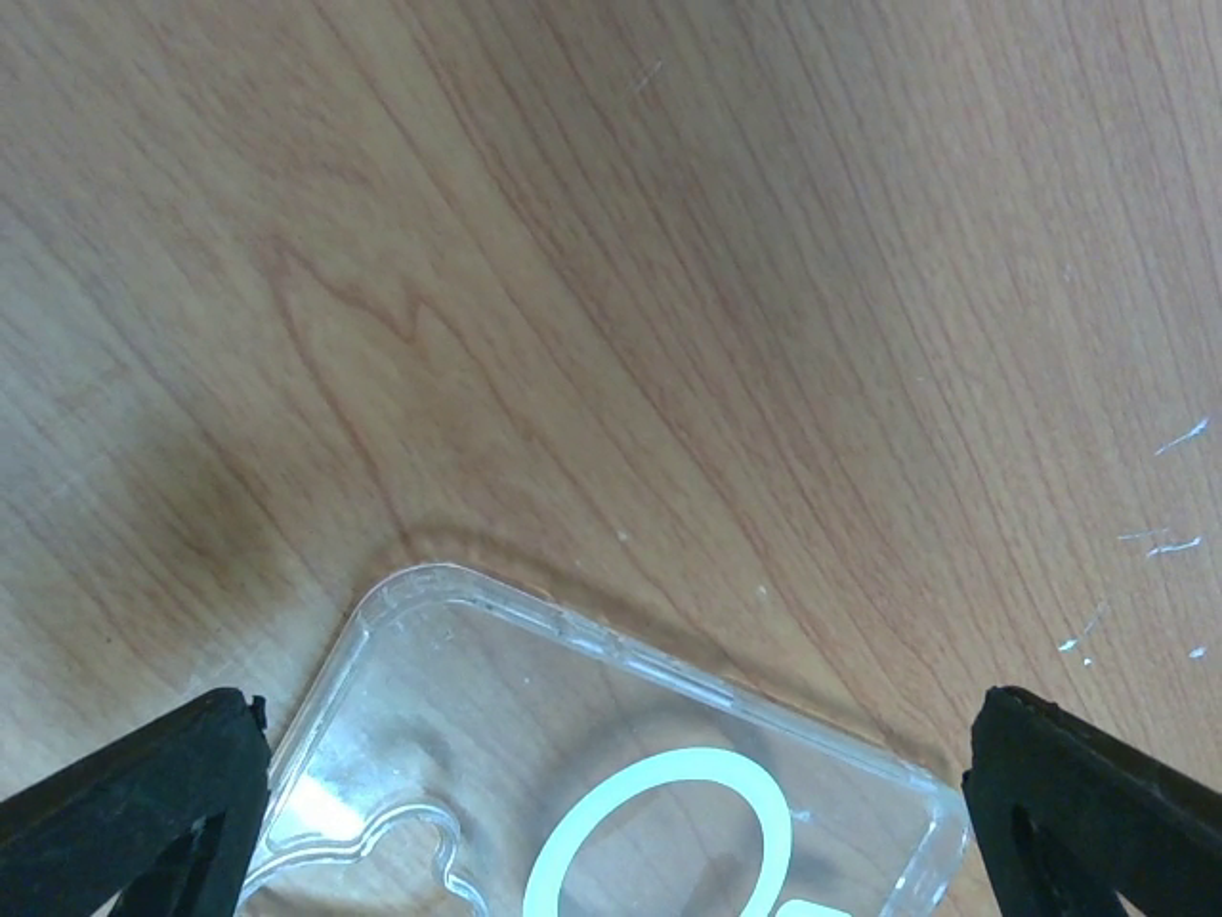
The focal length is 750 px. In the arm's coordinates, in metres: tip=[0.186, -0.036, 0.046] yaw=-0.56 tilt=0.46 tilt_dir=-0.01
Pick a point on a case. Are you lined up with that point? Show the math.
Case: at (478, 705)
Where the gripper would land: (527, 618)
Error right in the image ~ -0.009 m
Error up in the image ~ -0.015 m
Image right, in the arm's axes = (cos(yaw), sin(yaw)) = (cos(-0.56), sin(-0.56)) = (0.847, -0.531)
Image up, in the arm's axes = (-sin(yaw), cos(yaw)) = (0.531, 0.847)
Move = error right * image right + error up * image up = -0.009 * (0.847, -0.531) + (-0.015) * (0.531, 0.847) = (-0.016, -0.008) m
Goal = tip + move = (0.186, -0.036) + (-0.016, -0.008) = (0.170, -0.044) m
Distance to move = sqrt((-0.016)**2 + (-0.008)**2) = 0.018 m
Lined up (within 0.02 m)? 0.018 < 0.02, so yes
